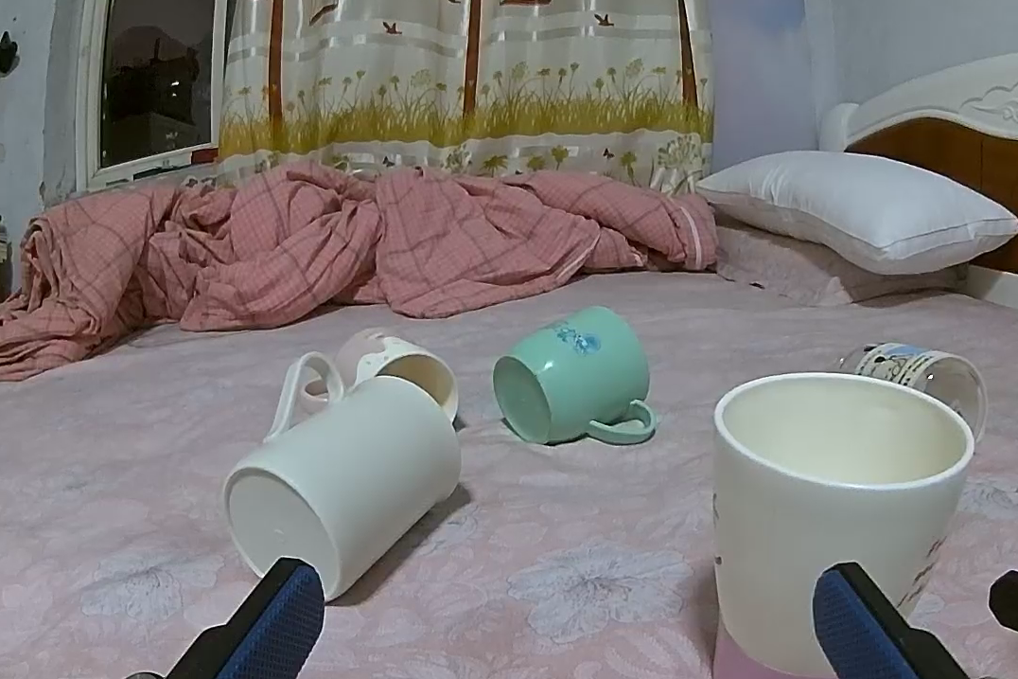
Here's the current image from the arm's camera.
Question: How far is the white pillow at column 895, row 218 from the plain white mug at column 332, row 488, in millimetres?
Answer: 908 millimetres

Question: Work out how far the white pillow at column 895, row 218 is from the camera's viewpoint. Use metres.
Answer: 0.793 metres

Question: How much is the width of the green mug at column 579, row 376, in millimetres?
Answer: 119 millimetres

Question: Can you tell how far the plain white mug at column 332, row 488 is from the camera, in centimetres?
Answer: 23.2 centimetres

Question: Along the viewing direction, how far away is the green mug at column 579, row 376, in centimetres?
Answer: 40.8 centimetres

